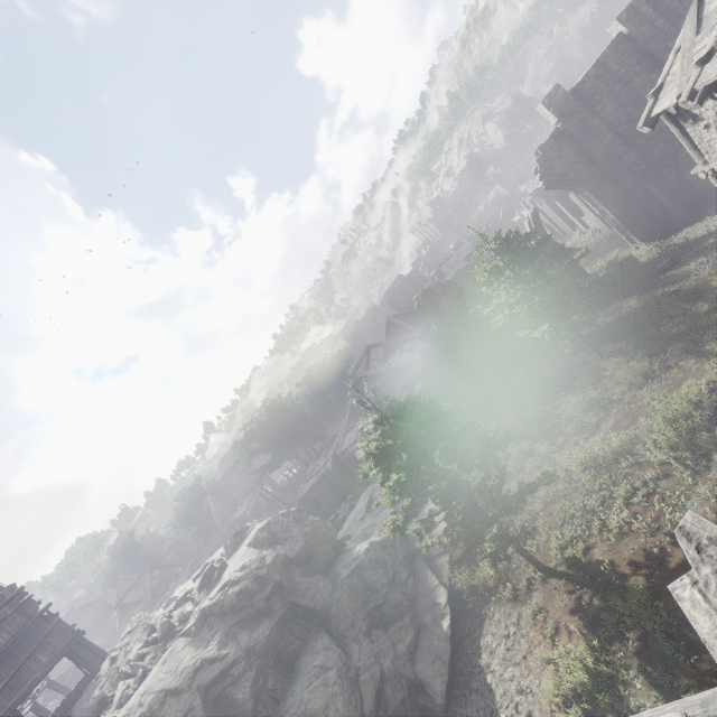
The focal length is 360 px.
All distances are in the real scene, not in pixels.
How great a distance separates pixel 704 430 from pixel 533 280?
8457 millimetres

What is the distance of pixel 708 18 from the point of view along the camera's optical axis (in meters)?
10.9

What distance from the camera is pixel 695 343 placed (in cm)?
1360

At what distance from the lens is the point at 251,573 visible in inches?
512

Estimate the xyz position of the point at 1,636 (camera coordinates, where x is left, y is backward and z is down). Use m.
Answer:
(15.94, -16.02, 12.44)

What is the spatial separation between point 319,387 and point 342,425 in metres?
7.36

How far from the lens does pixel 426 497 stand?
11.0 meters

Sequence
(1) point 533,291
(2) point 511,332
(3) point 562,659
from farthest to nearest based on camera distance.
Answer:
(2) point 511,332, (1) point 533,291, (3) point 562,659

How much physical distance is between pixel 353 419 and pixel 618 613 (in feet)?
65.3

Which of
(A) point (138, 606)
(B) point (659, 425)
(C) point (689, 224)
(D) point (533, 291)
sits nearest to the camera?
(B) point (659, 425)

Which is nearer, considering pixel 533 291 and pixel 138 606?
pixel 533 291

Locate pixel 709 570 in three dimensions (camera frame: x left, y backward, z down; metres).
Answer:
(-2.84, -2.89, 1.71)

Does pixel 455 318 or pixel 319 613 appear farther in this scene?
pixel 455 318

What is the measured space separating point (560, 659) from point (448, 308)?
66.2 ft

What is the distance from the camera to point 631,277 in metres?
21.6

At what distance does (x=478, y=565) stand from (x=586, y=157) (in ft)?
80.3

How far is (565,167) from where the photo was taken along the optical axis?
2291 cm

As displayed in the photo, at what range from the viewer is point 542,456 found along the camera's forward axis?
51.0ft

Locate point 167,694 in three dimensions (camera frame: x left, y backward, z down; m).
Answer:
(5.81, -10.90, 10.20)

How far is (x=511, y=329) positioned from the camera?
106 feet

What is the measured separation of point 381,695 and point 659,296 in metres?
20.3

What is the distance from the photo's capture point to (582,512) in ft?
38.7

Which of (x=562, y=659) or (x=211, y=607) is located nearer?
(x=562, y=659)
